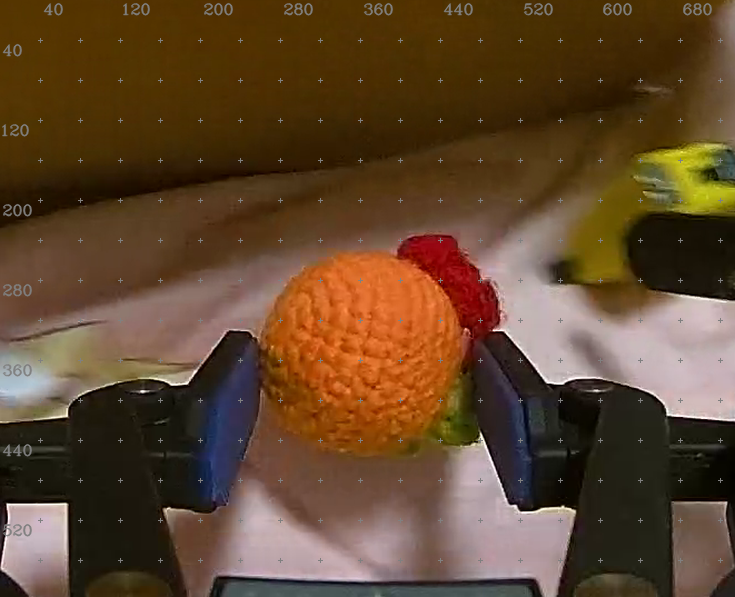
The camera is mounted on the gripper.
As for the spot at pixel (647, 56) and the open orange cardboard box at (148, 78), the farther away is the spot at pixel (647, 56).
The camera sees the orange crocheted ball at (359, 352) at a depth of 0.147 metres.
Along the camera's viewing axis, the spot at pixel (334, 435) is 0.151 metres out.
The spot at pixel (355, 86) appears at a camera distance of 0.199 metres.
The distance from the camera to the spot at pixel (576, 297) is 0.244 metres.
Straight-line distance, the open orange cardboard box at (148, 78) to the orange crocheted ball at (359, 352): 0.071 metres.
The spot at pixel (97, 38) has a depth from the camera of 0.144 metres.
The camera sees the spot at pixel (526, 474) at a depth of 0.107 metres.
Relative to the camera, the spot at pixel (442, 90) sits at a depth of 0.218 metres.
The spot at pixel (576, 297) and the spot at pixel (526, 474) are 0.144 metres apart.
